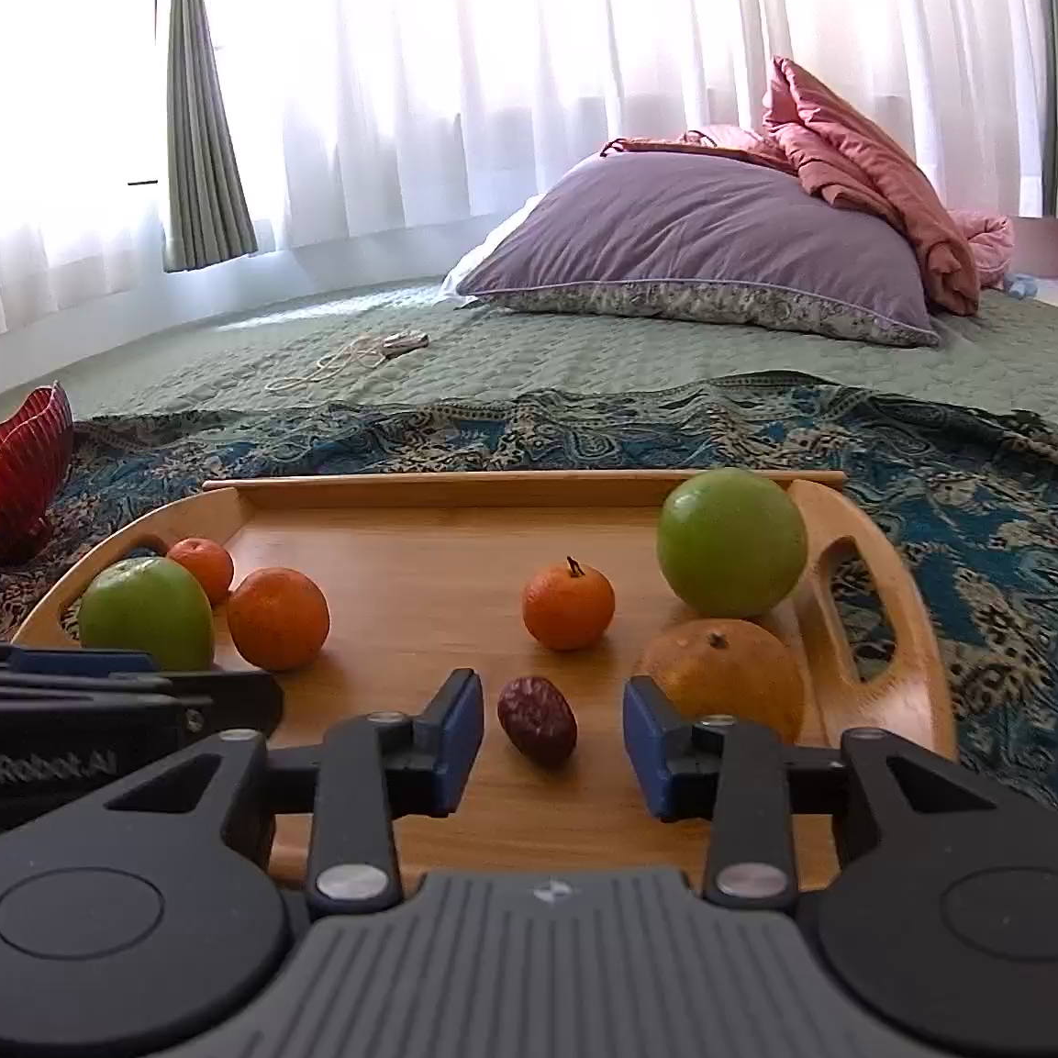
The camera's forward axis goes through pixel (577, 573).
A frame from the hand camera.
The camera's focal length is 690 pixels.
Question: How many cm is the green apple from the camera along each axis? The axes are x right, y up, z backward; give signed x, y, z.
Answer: 6.1, -0.7, -23.5

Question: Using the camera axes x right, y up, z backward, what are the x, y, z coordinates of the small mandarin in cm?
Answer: 0.4, -2.8, -23.8

